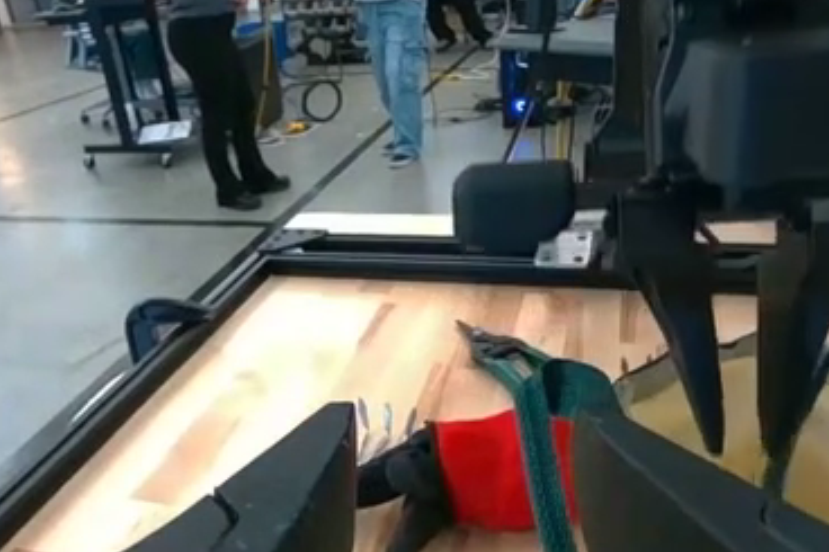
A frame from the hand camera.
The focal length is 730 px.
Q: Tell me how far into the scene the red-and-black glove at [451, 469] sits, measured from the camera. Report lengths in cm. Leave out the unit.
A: 42.5
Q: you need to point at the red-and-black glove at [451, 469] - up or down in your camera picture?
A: down
